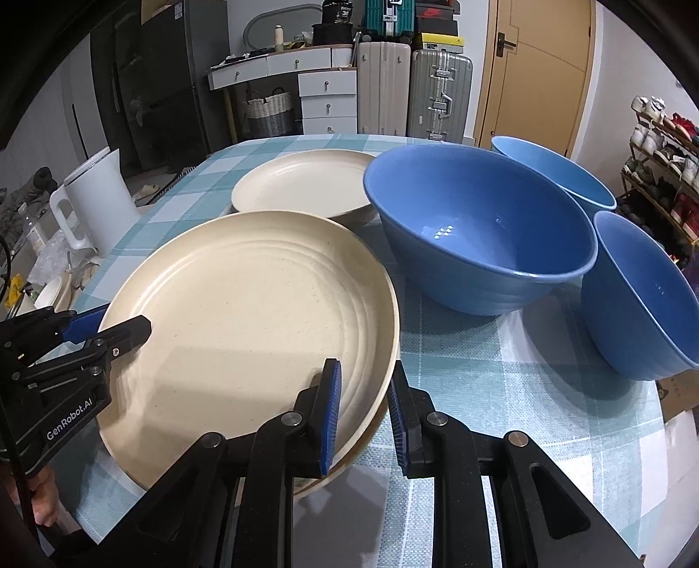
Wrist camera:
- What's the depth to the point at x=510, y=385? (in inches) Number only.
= 6.6
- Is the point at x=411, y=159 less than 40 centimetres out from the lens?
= yes
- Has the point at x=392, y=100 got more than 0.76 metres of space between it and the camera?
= yes
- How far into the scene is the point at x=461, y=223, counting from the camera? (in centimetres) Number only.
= 25.1
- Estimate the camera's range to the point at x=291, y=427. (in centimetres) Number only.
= 6.8
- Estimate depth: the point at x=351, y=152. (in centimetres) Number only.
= 36.7
